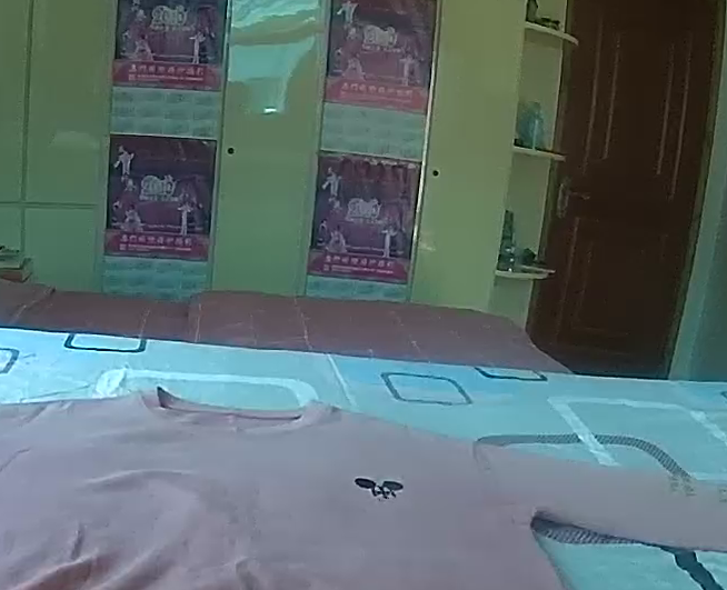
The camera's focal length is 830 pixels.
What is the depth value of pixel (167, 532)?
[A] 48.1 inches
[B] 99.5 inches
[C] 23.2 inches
C
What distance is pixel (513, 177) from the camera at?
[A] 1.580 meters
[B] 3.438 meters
B
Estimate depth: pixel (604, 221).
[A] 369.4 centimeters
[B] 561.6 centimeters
A
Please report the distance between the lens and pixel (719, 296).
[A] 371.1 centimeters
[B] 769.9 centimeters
A
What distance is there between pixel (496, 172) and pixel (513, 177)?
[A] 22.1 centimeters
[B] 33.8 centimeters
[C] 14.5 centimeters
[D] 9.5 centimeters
B
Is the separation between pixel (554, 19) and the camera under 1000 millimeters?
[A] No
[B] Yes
A
